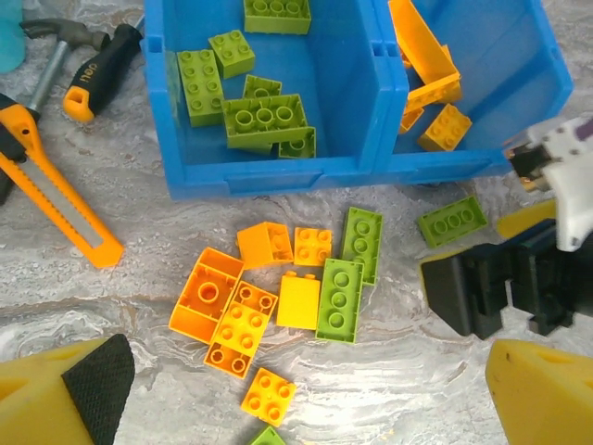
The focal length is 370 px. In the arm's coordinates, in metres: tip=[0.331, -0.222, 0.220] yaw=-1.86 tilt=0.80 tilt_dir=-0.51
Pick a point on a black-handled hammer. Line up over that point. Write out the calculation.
Black-handled hammer: pixel (67, 34)
Spot straight below the gripper: (250, 351)
Offset right in the picture: about -0.169 m
Offset up in the picture: about 0.253 m
Picture right, in the arm's axes = (cos(yaw), sin(yaw)) = (cos(-1.86), sin(-1.86)) = (-0.285, -0.958)
Picture up, in the arm's axes = (-sin(yaw), cos(yaw)) = (0.958, -0.285)
Move = offset right * picture right + offset up * picture up = -0.169 * (-0.285, -0.958) + 0.253 * (0.958, -0.285) = (0.291, 0.090) m
Target = tip + move = (0.331, -0.222) + (0.291, 0.090) = (0.622, -0.132) m
Distance to move = sqrt(0.291^2 + 0.090^2) = 0.305 m
Already lined up (within 0.02 m)? 0.305 >= 0.02, so no
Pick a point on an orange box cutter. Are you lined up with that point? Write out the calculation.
Orange box cutter: pixel (60, 199)
Spot straight below the gripper: (250, 351)
Offset right in the picture: about -0.147 m
Offset up in the picture: about 0.105 m
Picture right, in the arm's axes = (cos(yaw), sin(yaw)) = (cos(-1.86), sin(-1.86)) = (-0.285, -0.958)
Picture up, in the arm's axes = (-sin(yaw), cos(yaw)) = (0.958, -0.285)
Move = offset right * picture right + offset up * picture up = -0.147 * (-0.285, -0.958) + 0.105 * (0.958, -0.285) = (0.142, 0.111) m
Target = tip + move = (0.331, -0.222) + (0.142, 0.111) = (0.473, -0.111) m
Distance to move = sqrt(0.142^2 + 0.111^2) = 0.180 m
Lined up (within 0.02 m)? 0.180 >= 0.02, so no
